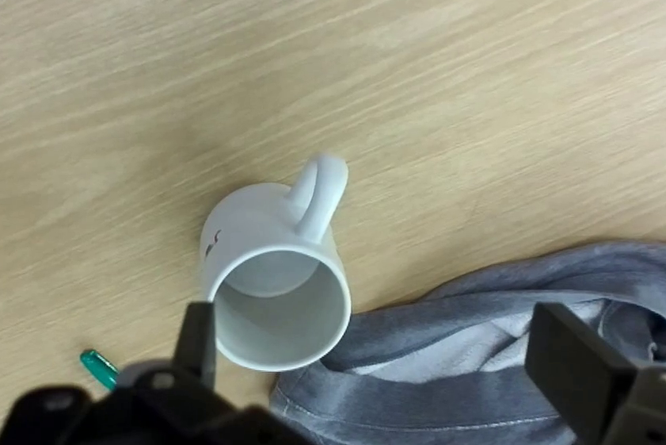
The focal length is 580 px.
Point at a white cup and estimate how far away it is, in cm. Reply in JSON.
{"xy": [272, 273], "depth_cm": 44.6}
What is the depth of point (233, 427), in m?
0.093
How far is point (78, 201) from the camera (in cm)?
41.8
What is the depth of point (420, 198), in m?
0.436
